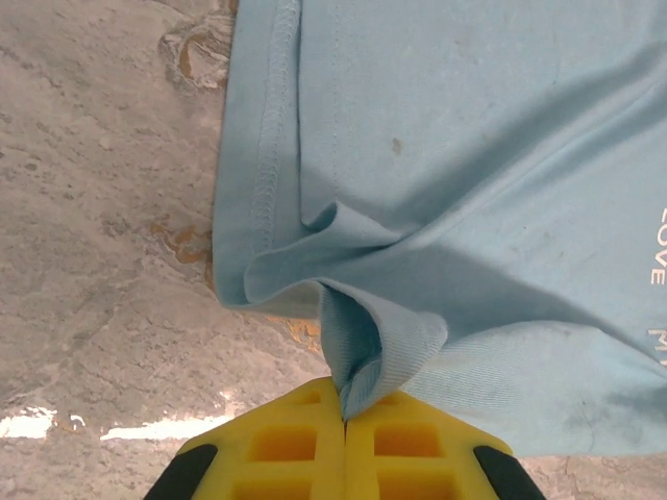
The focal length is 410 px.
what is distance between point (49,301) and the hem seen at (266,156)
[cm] 8.1
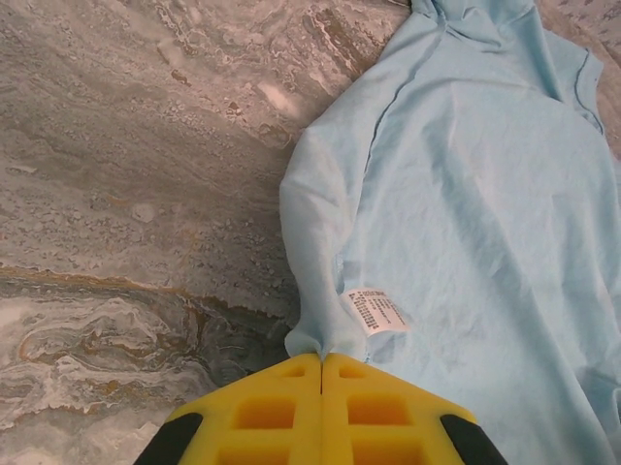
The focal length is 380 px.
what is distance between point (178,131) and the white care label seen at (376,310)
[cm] 15.1
